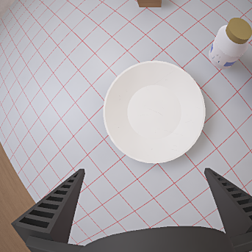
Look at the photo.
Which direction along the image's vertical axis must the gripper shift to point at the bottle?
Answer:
up
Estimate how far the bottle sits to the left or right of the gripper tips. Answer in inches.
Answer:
4.1 inches to the right
